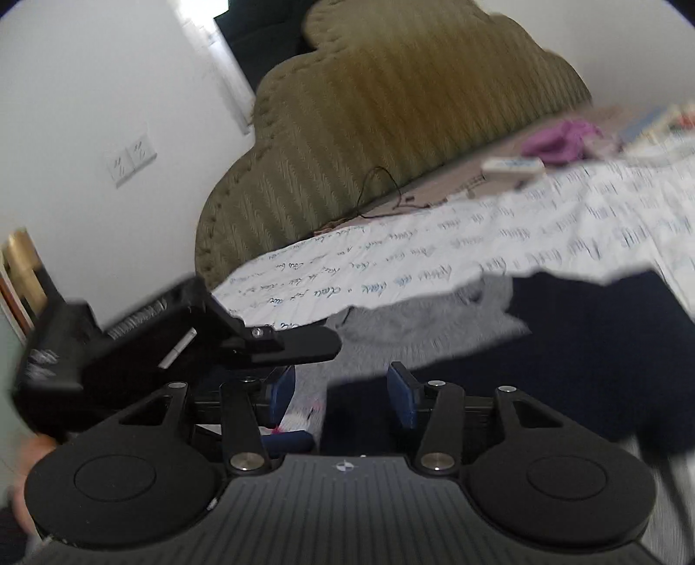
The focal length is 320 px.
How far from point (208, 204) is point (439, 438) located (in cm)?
96.1

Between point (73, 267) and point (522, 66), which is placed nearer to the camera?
point (73, 267)

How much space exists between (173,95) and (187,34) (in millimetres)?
249

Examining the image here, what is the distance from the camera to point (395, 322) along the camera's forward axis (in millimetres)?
304

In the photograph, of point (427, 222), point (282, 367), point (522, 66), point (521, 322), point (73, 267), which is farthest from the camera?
point (522, 66)

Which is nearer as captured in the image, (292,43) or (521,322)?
(521,322)

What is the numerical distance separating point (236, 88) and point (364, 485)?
1.107 meters

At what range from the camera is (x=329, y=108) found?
882 millimetres

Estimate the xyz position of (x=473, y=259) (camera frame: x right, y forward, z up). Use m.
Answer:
(0.141, 0.334, 0.034)

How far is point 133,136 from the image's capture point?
78.0cm

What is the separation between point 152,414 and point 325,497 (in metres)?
0.058

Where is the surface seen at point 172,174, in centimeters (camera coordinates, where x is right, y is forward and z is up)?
(-53.0, 85.0, 35.9)

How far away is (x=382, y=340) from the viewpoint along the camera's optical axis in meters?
0.290

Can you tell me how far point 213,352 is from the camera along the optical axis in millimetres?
127

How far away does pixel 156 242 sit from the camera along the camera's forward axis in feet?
2.892

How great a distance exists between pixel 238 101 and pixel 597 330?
1.063m

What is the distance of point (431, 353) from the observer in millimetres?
244

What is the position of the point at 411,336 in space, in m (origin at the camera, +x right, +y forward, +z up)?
(0.057, 0.275, -0.040)

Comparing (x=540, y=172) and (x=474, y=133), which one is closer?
(x=540, y=172)

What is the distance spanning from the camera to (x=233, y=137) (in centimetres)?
88.0

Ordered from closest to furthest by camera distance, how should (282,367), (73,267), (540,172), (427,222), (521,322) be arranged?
(282,367) → (521,322) → (427,222) → (540,172) → (73,267)

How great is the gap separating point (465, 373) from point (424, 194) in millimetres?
736

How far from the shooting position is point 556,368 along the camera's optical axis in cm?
16.9
